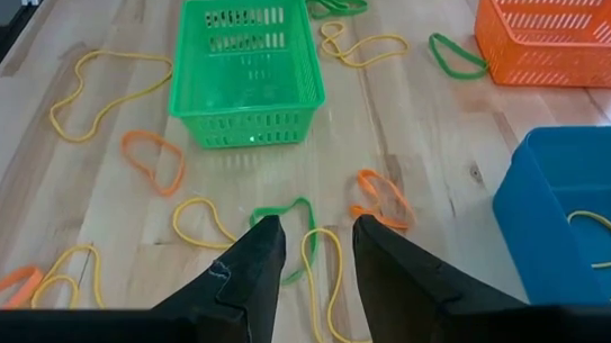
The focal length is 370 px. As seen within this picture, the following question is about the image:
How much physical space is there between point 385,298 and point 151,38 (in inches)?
15.71

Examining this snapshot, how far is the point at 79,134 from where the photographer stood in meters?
0.309

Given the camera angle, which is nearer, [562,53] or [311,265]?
[311,265]

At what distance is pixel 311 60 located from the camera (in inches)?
11.62

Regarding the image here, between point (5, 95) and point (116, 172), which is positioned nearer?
point (116, 172)

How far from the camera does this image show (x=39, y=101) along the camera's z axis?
329 millimetres

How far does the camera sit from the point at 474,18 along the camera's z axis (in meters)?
0.430

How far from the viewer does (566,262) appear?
20.6 centimetres

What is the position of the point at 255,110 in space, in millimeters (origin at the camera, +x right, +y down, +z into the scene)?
(-35, -43, 258)

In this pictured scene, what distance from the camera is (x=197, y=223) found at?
266 millimetres

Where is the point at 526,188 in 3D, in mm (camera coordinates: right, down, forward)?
(140, 11, 238)

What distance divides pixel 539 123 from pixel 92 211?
384 millimetres

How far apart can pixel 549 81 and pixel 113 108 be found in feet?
1.345

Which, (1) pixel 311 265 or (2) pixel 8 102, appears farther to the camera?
(2) pixel 8 102

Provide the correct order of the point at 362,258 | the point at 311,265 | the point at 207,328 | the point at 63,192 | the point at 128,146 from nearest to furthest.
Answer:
the point at 207,328 < the point at 362,258 < the point at 311,265 < the point at 63,192 < the point at 128,146

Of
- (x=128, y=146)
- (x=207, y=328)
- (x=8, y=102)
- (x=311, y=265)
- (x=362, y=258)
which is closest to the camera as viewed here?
(x=207, y=328)

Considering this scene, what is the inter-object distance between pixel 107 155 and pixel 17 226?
82 millimetres

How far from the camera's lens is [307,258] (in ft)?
0.833

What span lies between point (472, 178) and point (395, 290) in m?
0.250

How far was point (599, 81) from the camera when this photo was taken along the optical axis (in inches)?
13.98

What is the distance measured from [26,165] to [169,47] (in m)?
0.178

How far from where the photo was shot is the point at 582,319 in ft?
0.121

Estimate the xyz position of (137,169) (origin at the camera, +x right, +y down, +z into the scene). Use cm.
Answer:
(-13.6, -0.2, 29.1)
